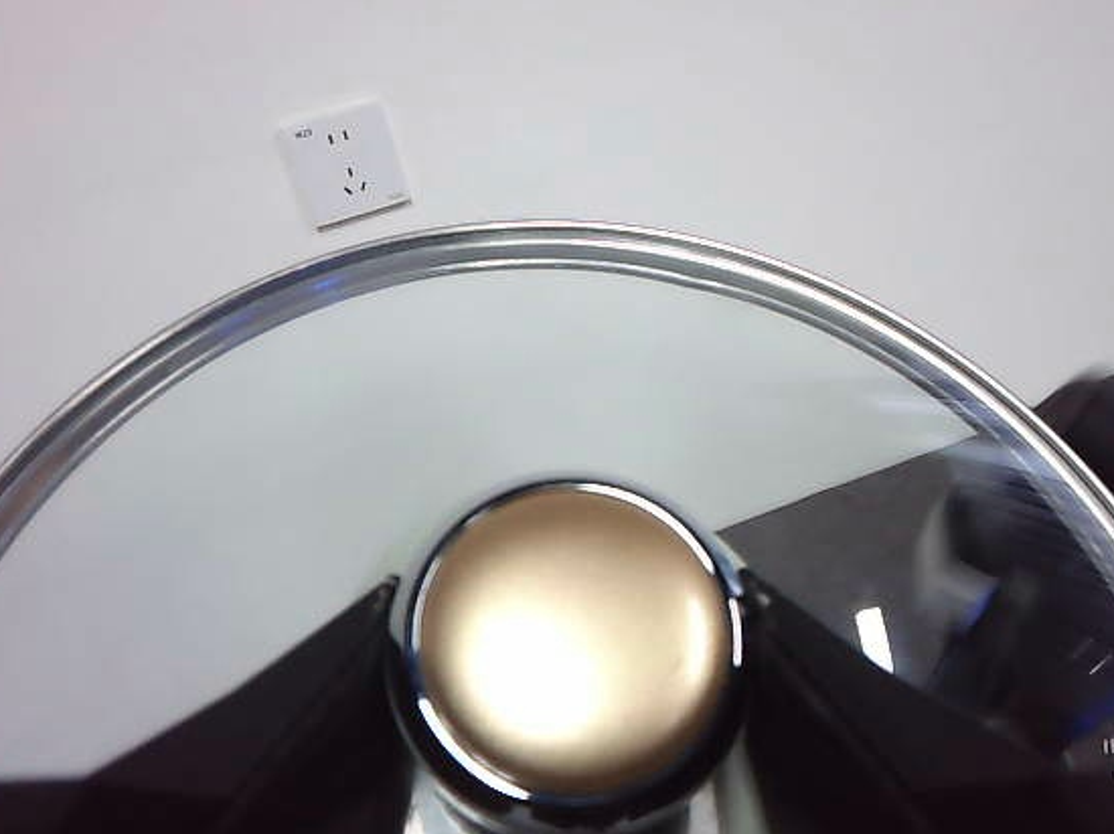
> Set the gripper width for the wall socket seen at <345, 164>: how wide is it? No need to be exact.
3 inches, roughly.
